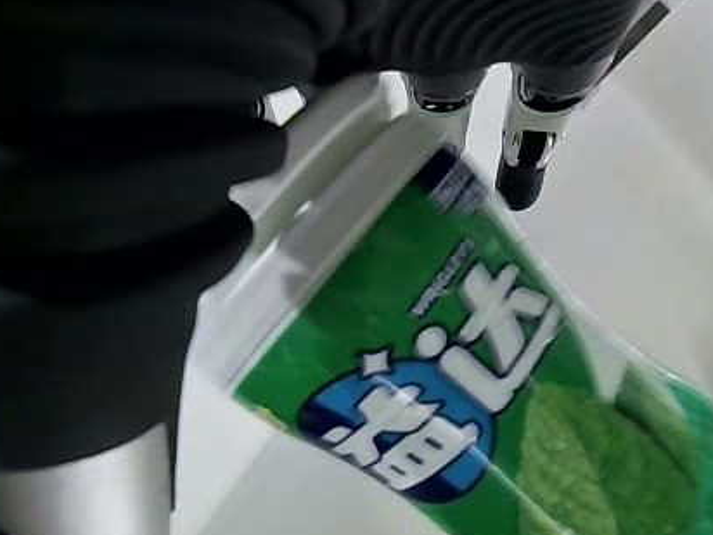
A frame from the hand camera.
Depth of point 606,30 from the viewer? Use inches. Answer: 3.4 in.
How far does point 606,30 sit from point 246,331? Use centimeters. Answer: They're about 7.7 cm apart.
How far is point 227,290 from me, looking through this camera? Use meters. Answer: About 0.099 m from the camera.
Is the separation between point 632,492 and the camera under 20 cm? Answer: Yes.
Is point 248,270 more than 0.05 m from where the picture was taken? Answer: Yes.
